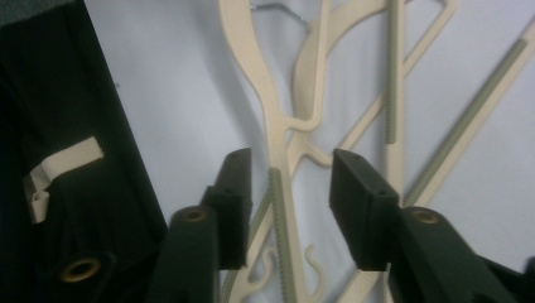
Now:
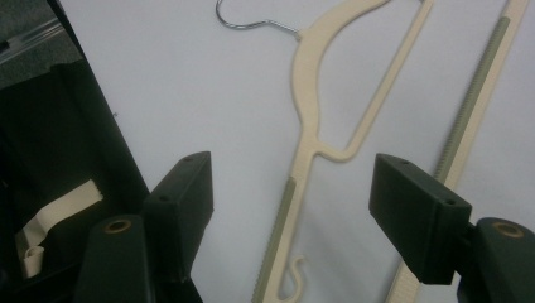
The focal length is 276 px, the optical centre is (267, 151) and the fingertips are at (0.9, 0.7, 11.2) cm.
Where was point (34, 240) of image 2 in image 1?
[40, 185]
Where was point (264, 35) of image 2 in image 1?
[274, 21]
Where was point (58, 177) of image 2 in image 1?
[62, 129]
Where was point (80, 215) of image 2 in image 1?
[82, 168]
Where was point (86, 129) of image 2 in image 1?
[89, 84]
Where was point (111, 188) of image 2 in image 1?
[112, 147]
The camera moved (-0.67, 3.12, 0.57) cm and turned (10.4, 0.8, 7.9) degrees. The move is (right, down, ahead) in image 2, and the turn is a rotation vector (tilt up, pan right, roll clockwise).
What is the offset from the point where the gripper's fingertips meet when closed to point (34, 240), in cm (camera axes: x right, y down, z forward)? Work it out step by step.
Match in image 1: (40, 185)
Lens distortion: small
Corrected for the turn = (40, 185) rotated by (-10.4, -0.8, -7.9) degrees = (32, 272)
Disparity in y = 272 − 240 = 32 px
Pixels from centre = 272 − 151 = 121 px
Depth = (focal length × move down − pixels from centre × move ahead) ÷ disparity = (276 × 3.12 − 121 × 0.57) ÷ 32 = (861.12 − 68.97) ÷ 32 = 792.15 ÷ 32 = 24.8 cm
Right of the camera ≈ -21.1 cm
Down from the camera ≈ 8.1 cm
Offset = (right, down, depth) − fingertips = (-21.1, 8.1, 24.8) − (0.9, 0.7, 11.2) = (-22.0, 7.4, 13.6) cm
If I closed now, would that point be between the fingertips? no
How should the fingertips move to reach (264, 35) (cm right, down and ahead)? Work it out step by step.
Match in image 1: (274, 21)
Lens distortion: small
Corrected for the turn = (274, 21) rotated by (-10.4, -0.8, -7.9) degrees = (256, 78)
Disparity in y = 78 − 35 = 43 px
Pixels from centre = 78 − 151 = -73 px
Depth = (focal length × move down − pixels from centre × move ahead) ÷ disparity = (276 × 3.12 − (-73) × 0.57) ÷ 43 = (861.12 − (-41.61)) ÷ 43 = 902.73 ÷ 43 = 21.0 cm
Right of the camera = (x − centre x) × depth ÷ focal length = (264 − 267) × 21.0 ÷ 276 = -0.2 cm
Down from the camera = (y − centre y) × depth ÷ focal length = (35 − 151) × 21.0 ÷ 276 = -8.8 cm
Offset = (right, down, depth) − fingertips = (-0.2, -8.8, 21.0) − (0.9, 0.7, 11.2) = (-1.1, -9.5, 9.8) cm
If I closed now, would that point be between the fingertips? no
